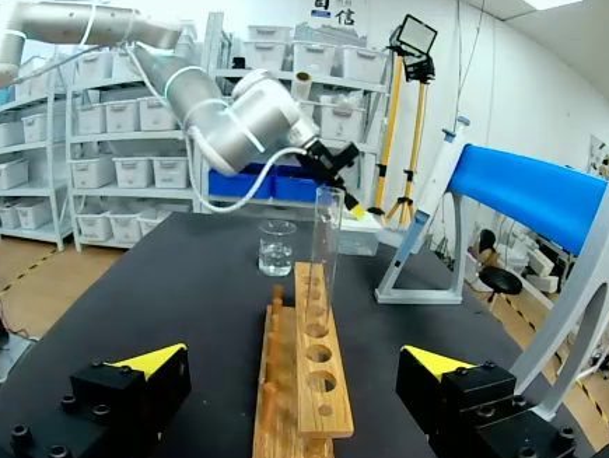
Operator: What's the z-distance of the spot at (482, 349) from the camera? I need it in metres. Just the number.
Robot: 0.346
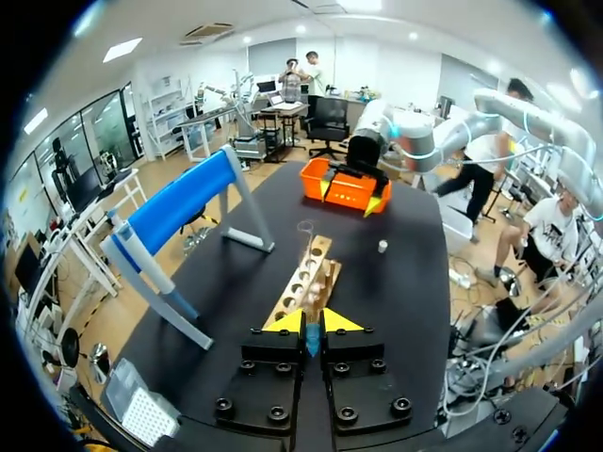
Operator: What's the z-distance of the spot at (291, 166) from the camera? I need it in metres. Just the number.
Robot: 0.849
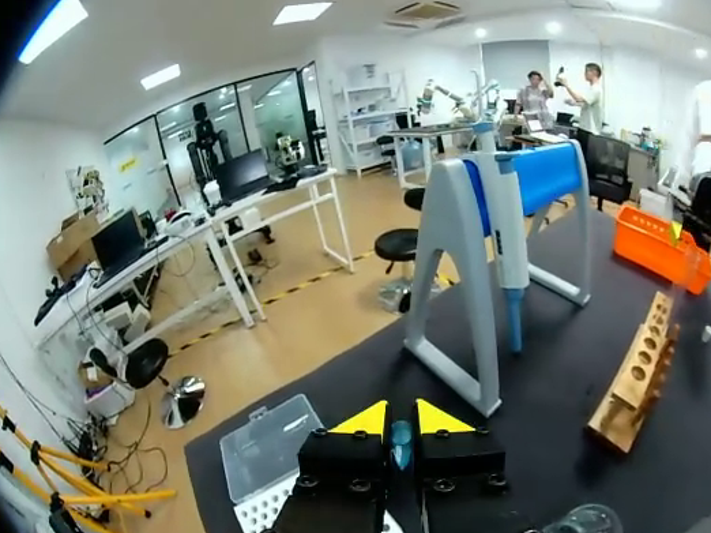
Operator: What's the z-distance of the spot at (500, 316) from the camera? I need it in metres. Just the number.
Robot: 0.418
